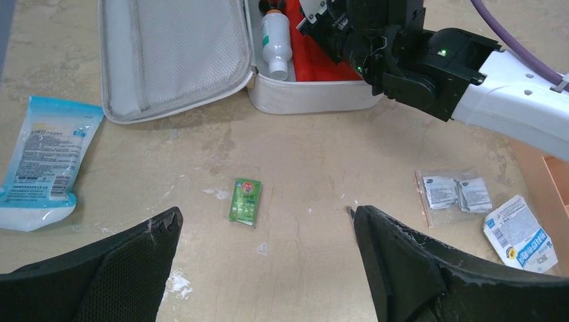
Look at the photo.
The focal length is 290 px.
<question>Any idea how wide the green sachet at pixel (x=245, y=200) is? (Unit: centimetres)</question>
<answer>Approximately 3.4 centimetres.</answer>
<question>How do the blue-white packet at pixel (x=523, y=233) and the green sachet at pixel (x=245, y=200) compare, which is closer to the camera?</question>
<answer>The green sachet.</answer>
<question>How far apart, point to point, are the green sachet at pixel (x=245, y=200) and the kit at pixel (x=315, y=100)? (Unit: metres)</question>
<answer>Approximately 0.173 metres.</answer>
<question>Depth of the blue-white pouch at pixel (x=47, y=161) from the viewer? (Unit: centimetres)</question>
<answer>Approximately 35.6 centimetres.</answer>
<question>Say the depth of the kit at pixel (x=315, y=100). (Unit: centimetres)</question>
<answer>Approximately 41.9 centimetres.</answer>
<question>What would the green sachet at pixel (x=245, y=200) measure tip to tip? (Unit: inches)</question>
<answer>Approximately 2.3 inches.</answer>
